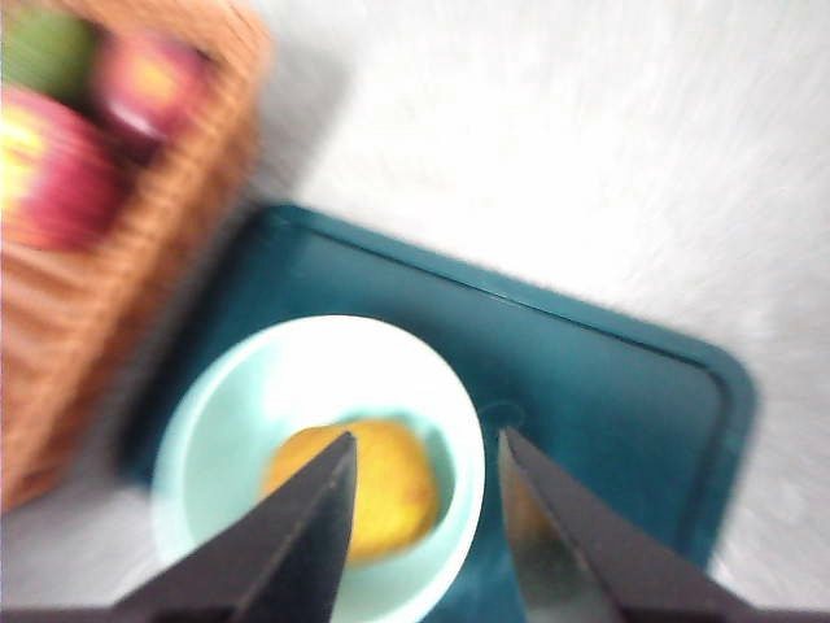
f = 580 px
If the robot moves its gripper to the left, does the gripper head toward the dark tray @ (638, 405)? Return a boolean. -> False
What horizontal direction, left or right, takes the wicker basket @ (143, 253) to the bowl @ (315, 370) in this picture? -> right
Compared with the dark tray @ (638, 405), is the wicker basket @ (143, 253) down or up in the picture? -> up
